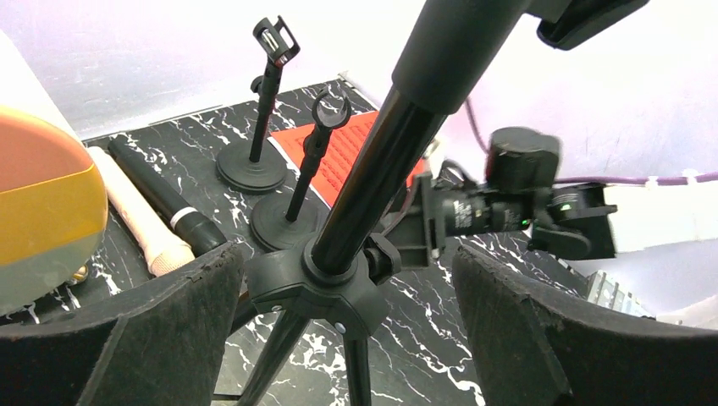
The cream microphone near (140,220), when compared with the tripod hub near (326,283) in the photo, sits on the left.
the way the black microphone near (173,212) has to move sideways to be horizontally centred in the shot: right.
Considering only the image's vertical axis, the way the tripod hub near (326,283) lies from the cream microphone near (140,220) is down.
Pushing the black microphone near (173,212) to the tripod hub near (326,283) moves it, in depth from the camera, closer
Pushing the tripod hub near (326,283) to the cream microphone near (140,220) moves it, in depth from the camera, farther
